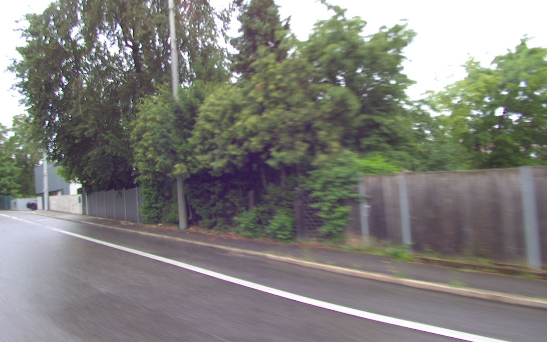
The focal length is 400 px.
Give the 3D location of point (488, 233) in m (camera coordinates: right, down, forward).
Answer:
(4.09, 1.18, 7.84)

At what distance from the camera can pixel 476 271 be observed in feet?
24.7

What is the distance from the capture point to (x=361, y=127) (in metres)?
11.6

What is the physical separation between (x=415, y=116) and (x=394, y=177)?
4.26 meters

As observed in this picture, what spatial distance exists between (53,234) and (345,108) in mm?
13701

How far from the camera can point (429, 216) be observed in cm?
860

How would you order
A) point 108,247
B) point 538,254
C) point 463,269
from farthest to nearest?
point 108,247 > point 463,269 > point 538,254

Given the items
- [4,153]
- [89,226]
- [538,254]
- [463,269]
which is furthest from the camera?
[4,153]

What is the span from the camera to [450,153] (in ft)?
41.2

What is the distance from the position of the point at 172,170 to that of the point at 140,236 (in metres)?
3.29

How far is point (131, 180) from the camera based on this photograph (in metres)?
20.9

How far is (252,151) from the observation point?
12.3 meters

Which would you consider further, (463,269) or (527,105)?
(527,105)

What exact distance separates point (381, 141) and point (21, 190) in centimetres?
5919

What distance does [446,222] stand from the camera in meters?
8.35

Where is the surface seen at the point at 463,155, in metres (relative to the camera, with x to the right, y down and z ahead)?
(6.14, -0.45, 13.41)

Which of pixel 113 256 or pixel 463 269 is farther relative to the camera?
pixel 113 256

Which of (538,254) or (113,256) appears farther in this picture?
(113,256)

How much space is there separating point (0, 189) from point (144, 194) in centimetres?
4442

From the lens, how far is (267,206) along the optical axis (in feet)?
40.8

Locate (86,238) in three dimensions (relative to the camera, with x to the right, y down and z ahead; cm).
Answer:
(-717, 252, 1455)

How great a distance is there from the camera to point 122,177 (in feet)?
70.8

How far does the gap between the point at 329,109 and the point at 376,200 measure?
8.66 ft
